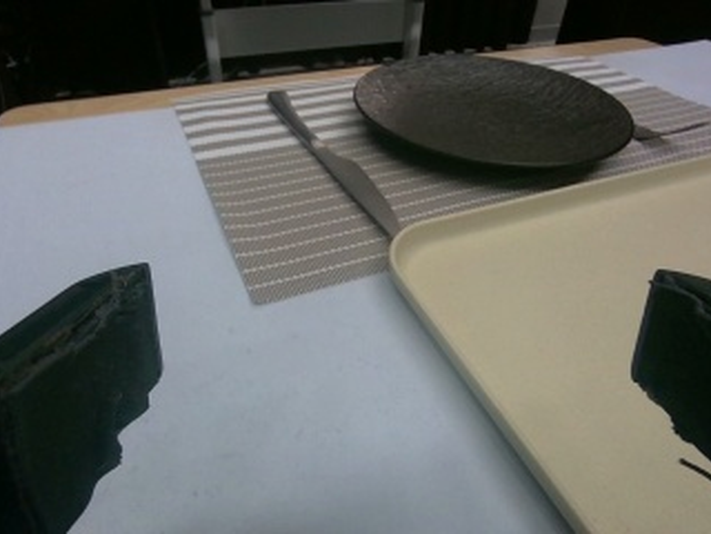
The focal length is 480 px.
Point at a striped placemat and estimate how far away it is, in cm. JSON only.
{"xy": [307, 241], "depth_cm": 26.6}
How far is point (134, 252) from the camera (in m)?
0.254
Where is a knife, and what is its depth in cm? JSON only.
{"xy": [345, 172], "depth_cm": 31.9}
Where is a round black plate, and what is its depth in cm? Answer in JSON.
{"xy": [487, 110], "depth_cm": 39.3}
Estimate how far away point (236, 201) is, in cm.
29.4
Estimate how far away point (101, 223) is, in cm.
27.3
